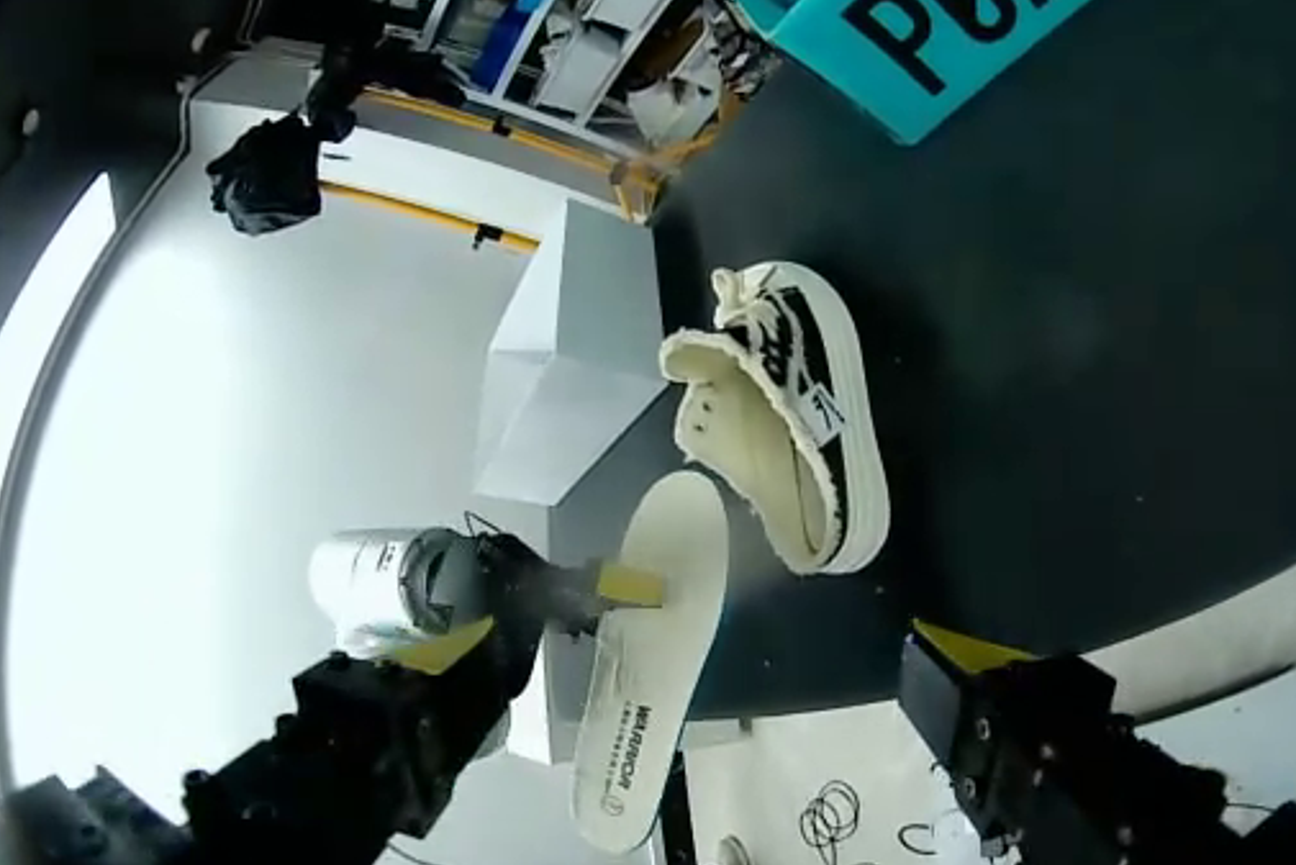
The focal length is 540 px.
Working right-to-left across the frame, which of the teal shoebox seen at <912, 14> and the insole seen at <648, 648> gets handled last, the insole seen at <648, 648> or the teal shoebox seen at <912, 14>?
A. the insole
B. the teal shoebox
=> A. the insole
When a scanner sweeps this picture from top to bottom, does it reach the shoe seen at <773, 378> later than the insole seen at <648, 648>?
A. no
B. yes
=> A. no
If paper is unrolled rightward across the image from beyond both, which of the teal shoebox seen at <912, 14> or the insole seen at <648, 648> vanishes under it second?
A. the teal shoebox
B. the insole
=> A. the teal shoebox
